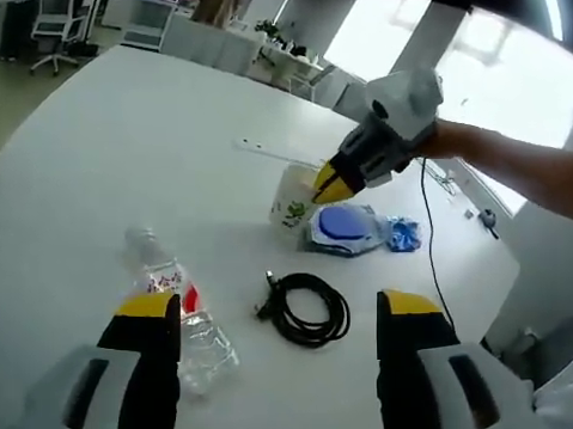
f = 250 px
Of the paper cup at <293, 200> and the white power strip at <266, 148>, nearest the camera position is the paper cup.
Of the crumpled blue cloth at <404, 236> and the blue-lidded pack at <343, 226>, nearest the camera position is the blue-lidded pack.
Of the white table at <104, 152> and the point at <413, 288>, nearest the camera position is the white table at <104, 152>.
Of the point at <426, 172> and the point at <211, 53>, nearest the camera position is the point at <211, 53>.
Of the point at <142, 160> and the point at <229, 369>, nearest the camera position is the point at <229, 369>.
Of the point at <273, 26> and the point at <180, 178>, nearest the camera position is the point at <180, 178>.
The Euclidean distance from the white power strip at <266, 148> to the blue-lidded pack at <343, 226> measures 255 millimetres.
